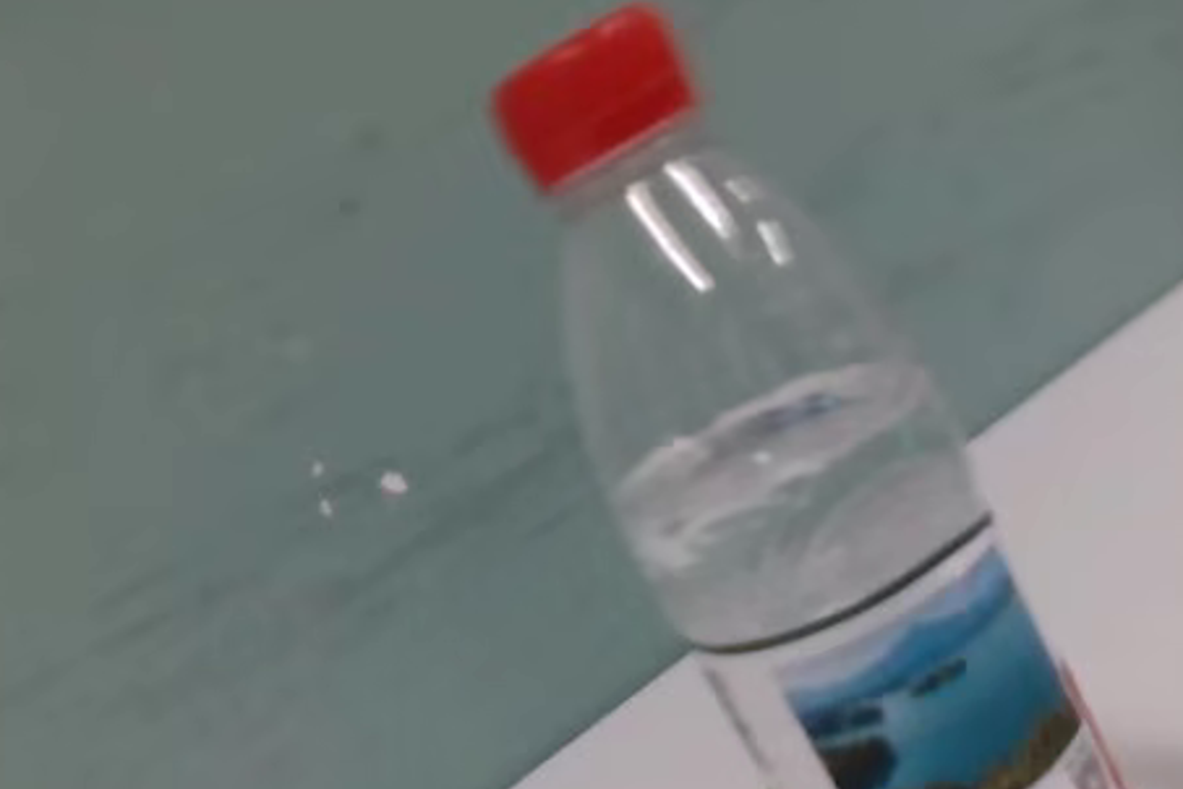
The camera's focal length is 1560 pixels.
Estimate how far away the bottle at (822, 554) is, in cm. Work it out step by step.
Physical size ≈ 5.8 cm
Edge pixels: (680, 630), (970, 475)
Apparent size = √((970 - 680)² + (630 - 475)²) = 329 px
Depth = focal length · physical size / apparent size = 1560 · 5.8 / 329 = 27.5 cm
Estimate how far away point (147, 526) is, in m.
0.530
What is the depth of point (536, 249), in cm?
59.7
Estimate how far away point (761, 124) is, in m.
0.645
